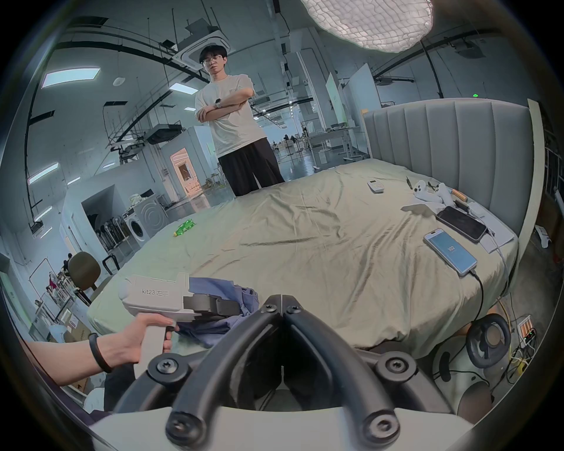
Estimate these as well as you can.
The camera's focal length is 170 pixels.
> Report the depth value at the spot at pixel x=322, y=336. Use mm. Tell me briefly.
64 millimetres or so.
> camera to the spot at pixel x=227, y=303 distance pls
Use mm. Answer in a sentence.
The depth is 289 millimetres.
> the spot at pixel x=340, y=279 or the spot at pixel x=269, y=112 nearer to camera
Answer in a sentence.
The nearer one is the spot at pixel x=340, y=279.
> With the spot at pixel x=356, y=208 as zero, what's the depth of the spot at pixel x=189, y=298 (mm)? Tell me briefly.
Just about -308 millimetres.
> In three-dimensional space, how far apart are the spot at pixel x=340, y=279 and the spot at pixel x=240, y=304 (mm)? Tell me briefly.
Looks like 217 millimetres.
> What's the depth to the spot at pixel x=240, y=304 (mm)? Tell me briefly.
Estimated at 318 millimetres.
